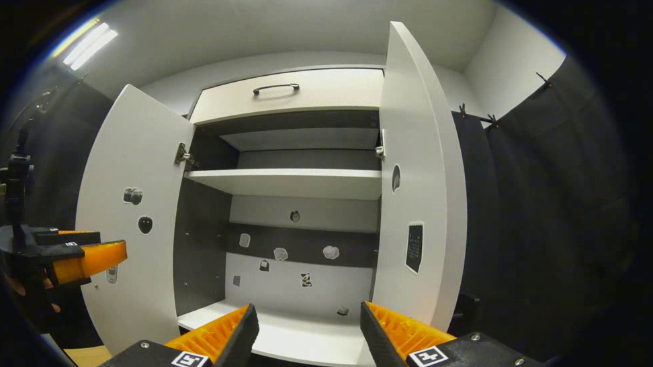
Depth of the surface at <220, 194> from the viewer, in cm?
60.4 cm
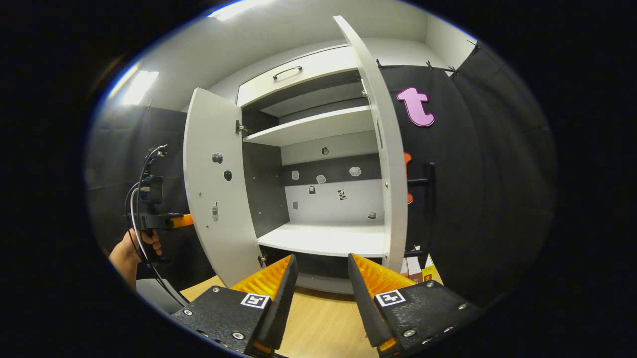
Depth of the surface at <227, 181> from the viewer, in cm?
44.4 cm
